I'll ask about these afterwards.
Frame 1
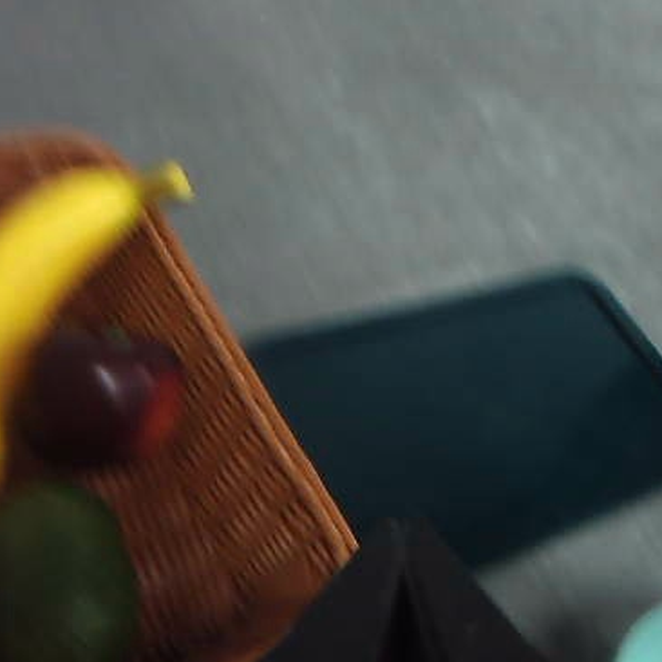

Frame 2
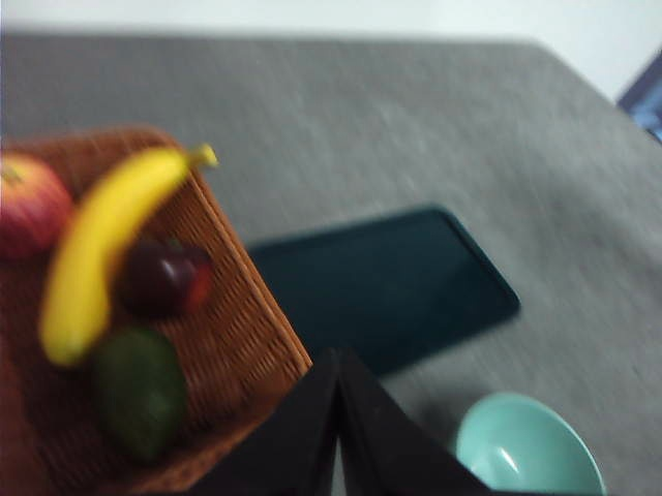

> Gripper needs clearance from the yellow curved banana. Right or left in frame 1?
right
